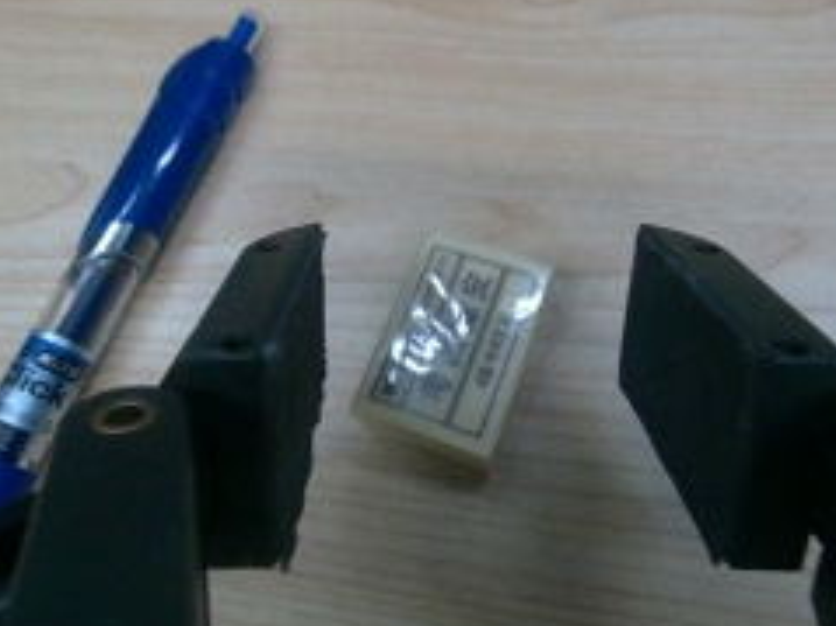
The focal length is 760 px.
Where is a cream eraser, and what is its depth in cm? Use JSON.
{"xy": [435, 393], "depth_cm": 11.2}
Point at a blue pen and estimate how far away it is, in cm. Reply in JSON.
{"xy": [204, 89], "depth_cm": 14.6}
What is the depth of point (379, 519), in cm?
11.7
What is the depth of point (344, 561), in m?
0.12
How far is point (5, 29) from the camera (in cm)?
17.2
